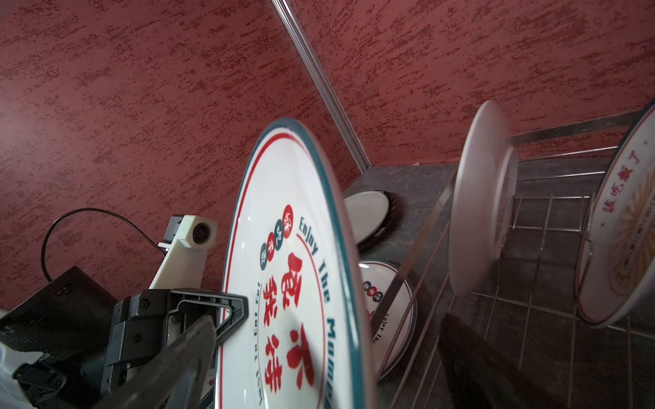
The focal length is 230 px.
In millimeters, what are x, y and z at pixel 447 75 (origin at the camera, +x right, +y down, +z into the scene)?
(253, -237, 472)

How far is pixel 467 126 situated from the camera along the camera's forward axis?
50.9 cm

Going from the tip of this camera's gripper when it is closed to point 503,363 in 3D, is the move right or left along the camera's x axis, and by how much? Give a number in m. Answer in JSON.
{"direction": "right", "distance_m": 0.054}

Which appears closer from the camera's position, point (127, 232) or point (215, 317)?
point (215, 317)

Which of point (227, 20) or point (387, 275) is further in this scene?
point (227, 20)

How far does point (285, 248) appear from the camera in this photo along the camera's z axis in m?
0.13

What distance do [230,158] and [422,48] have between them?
1.786 ft

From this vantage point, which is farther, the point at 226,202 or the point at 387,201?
the point at 226,202

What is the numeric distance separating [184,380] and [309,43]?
2.697 ft

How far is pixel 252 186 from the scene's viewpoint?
0.562ft

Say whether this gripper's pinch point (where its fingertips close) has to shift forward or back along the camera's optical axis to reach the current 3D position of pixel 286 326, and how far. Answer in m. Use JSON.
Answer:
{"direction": "forward", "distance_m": 0.022}

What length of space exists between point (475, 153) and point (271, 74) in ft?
2.21

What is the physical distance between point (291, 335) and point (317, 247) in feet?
0.15

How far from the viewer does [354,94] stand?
71.4 cm

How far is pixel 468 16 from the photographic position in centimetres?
38.7

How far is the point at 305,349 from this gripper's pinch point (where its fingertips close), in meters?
0.01

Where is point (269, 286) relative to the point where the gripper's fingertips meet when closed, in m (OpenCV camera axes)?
(-0.034, 0.002, 0.053)

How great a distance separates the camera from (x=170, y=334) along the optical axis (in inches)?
7.54

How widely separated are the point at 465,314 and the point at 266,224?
0.895ft

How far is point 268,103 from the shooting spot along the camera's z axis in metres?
0.71

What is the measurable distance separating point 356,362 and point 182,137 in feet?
2.30

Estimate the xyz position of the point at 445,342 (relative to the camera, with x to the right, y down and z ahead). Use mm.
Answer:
(46, 51, 87)

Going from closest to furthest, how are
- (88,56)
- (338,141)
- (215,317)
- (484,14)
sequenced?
(215,317) < (484,14) < (88,56) < (338,141)

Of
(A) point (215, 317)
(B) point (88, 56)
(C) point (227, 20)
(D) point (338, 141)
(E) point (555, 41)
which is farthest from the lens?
(D) point (338, 141)

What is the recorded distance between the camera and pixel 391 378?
27.2 cm

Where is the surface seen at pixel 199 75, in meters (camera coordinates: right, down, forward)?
(-0.334, -0.309, 0.616)

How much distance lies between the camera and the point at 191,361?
8.3 centimetres
